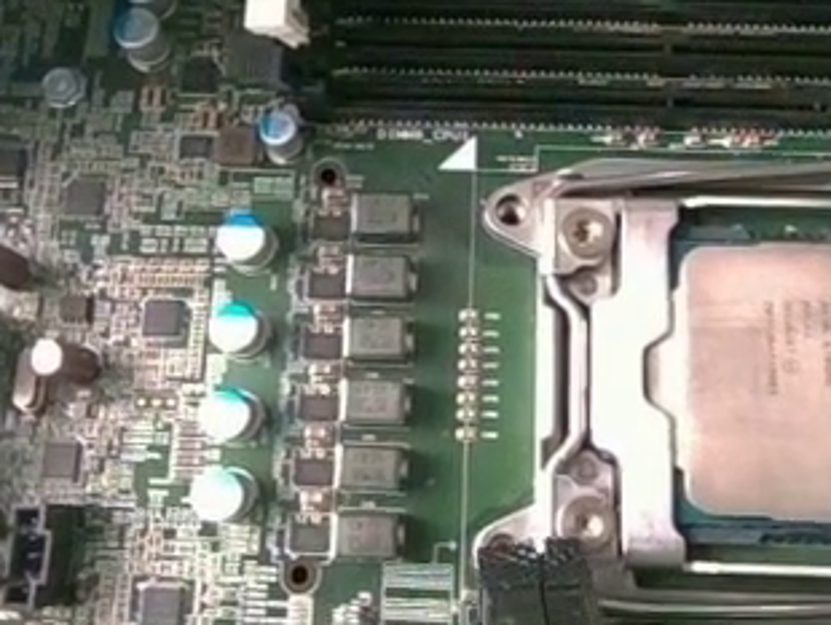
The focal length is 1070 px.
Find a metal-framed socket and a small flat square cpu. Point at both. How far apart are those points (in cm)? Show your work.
Metal-framed socket: at (596, 382), depth: about 17.0 cm
Small flat square cpu: at (810, 382), depth: about 16.7 cm
Gap in the image plane: about 3.3 cm
Depth gap = 17.0 - 16.7 = 0.3 cm
Straight-line distance = sqrt(gap in the image plane^2 + depth gap^2) = sqrt(3.3^2 + 0.3^2) = 3.3 cm
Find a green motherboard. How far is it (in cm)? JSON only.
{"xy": [392, 602], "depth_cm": 16.6}
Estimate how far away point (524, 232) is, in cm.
18.2
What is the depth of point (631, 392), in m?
0.17
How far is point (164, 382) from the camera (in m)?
0.18
